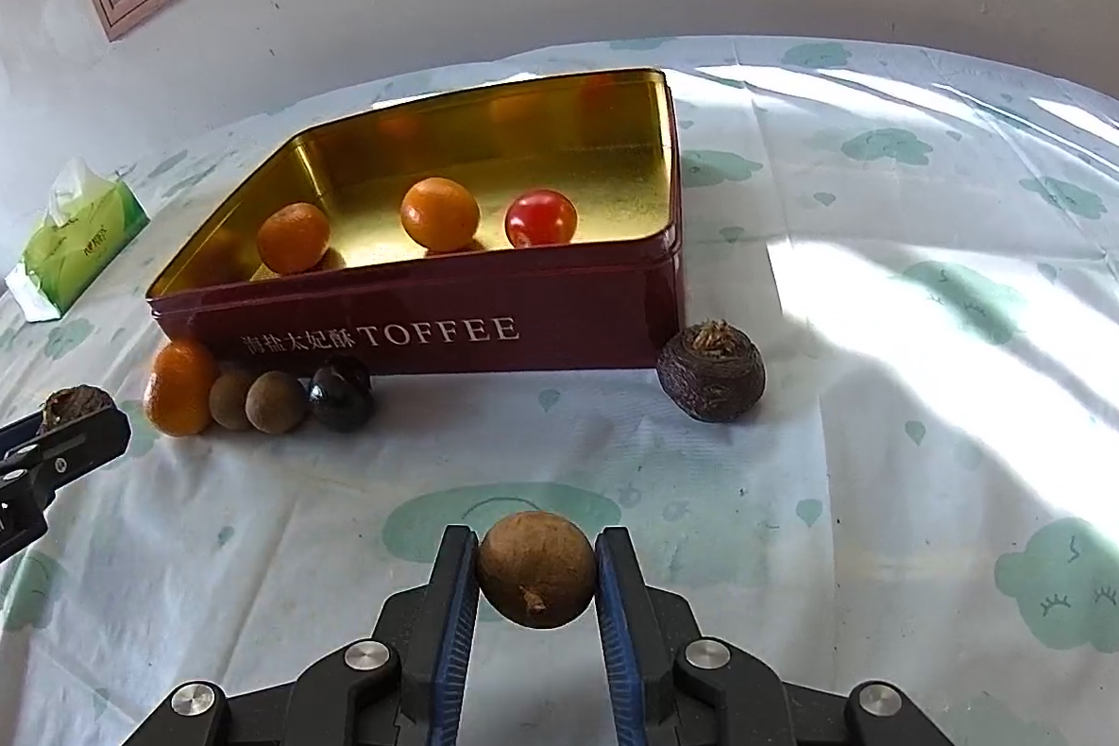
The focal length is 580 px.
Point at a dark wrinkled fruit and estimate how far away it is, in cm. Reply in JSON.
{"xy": [709, 370], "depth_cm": 16.6}
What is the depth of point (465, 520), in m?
0.171
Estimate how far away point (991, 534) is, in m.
0.124
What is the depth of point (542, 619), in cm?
10.7
